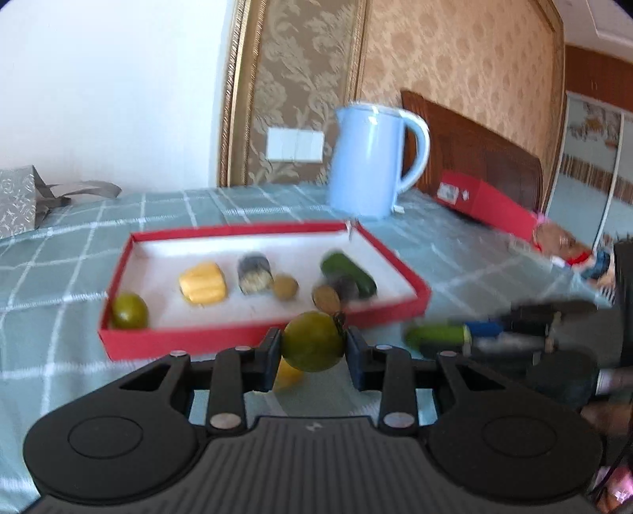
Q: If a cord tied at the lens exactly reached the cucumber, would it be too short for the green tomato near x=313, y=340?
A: No
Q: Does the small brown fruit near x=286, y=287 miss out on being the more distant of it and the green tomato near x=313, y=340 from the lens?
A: No
